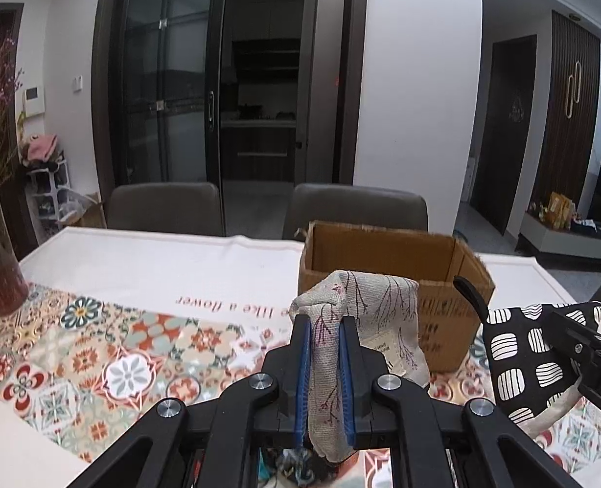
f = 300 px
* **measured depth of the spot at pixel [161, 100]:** 1.46m
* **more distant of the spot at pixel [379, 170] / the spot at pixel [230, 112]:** The spot at pixel [230, 112]
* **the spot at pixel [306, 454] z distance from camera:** 0.24m
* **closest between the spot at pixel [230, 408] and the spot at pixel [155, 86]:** The spot at pixel [230, 408]
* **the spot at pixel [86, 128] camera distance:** 1.43m
